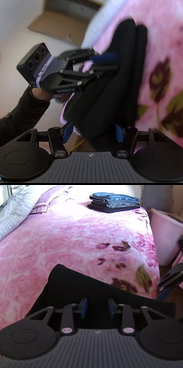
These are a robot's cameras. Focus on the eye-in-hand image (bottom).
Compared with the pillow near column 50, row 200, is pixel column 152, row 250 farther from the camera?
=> No
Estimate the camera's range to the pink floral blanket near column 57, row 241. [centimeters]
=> 35.1
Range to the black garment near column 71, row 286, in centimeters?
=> 16.4
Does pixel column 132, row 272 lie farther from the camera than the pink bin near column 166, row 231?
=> No
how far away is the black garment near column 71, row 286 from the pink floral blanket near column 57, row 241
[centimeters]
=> 25.2
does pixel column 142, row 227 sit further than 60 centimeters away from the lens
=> No
